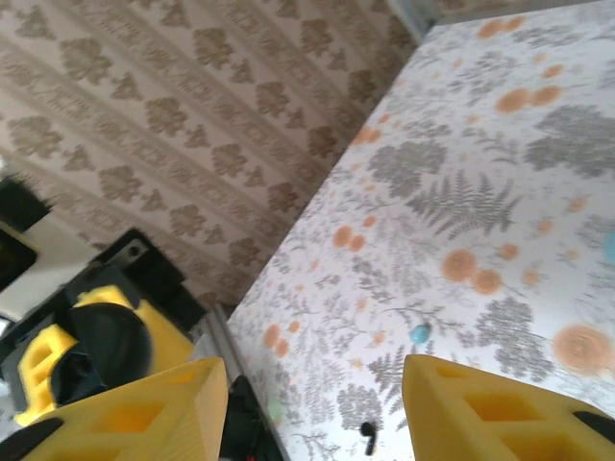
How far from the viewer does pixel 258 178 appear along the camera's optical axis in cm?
75.4

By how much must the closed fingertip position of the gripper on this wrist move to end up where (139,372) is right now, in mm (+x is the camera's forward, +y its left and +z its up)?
(27, 56, -10)

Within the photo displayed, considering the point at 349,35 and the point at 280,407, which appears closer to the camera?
the point at 280,407

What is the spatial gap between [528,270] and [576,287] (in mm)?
45

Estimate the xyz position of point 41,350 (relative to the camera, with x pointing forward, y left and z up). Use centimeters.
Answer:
(16.4, 11.8, -5.3)

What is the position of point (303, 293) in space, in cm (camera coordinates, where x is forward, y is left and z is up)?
(61.8, 1.2, -10.4)

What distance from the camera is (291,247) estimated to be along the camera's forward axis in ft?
2.317

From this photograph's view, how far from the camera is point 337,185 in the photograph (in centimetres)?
69.4

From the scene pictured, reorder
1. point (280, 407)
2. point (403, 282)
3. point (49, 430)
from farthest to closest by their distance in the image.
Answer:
point (280, 407) → point (403, 282) → point (49, 430)

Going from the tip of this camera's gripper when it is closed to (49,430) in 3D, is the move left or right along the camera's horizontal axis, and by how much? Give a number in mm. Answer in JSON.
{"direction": "left", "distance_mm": 43}

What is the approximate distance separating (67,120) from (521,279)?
2.189 feet

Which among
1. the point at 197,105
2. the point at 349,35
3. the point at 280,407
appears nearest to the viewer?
the point at 280,407

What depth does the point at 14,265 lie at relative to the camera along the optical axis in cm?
17.2

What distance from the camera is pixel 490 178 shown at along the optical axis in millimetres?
461

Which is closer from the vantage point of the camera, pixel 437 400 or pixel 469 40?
pixel 437 400

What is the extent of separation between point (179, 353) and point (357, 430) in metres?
0.337

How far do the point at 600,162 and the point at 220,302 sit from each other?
692 mm

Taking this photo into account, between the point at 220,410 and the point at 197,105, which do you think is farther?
the point at 197,105

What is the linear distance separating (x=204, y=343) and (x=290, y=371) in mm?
284

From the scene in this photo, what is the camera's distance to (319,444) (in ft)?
1.496

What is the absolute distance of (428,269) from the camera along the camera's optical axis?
0.464 m

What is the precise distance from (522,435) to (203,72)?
694mm

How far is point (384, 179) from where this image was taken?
1.988 feet

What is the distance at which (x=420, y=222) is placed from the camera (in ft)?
1.671

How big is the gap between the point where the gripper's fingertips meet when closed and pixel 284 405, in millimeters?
485

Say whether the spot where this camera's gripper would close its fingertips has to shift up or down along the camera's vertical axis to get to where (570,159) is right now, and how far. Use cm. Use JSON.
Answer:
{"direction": "up", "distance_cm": 11.1}

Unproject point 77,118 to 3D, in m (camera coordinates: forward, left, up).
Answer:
(0.587, 0.368, 0.177)
